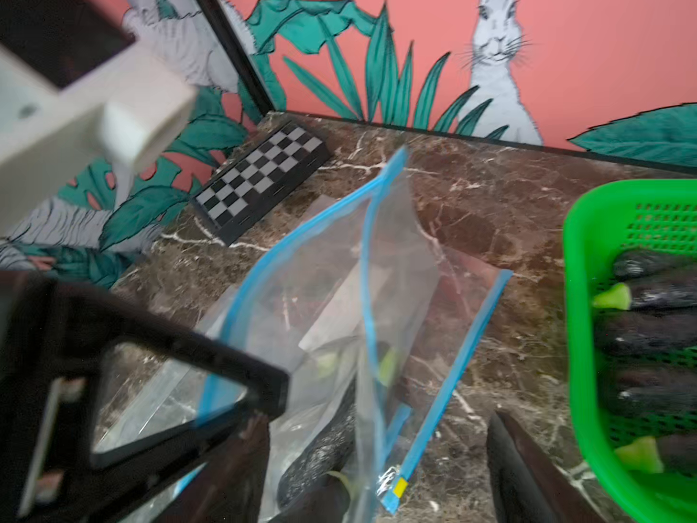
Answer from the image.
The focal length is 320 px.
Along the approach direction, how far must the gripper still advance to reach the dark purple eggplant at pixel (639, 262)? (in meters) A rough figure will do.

0.22 m

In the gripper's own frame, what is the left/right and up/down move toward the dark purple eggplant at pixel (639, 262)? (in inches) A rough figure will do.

10 in right; 3 in down

